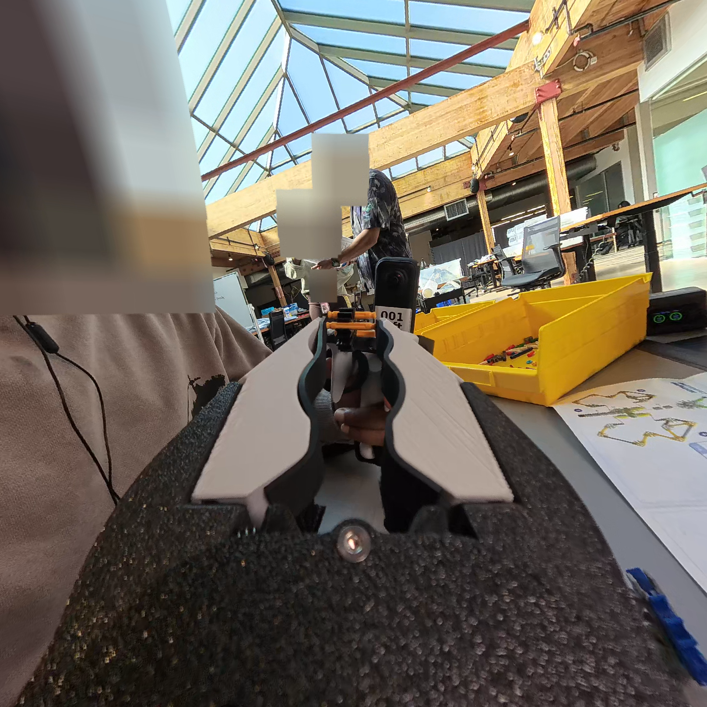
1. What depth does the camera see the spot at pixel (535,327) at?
Maybe 24 inches.
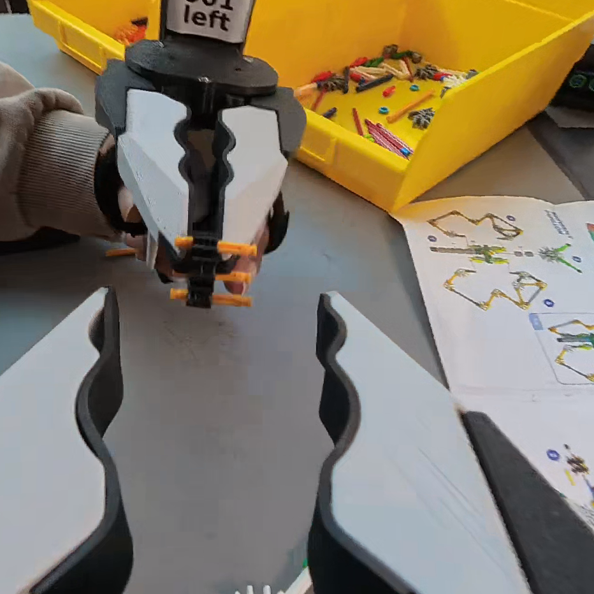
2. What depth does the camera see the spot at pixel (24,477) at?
Maybe 3 inches.
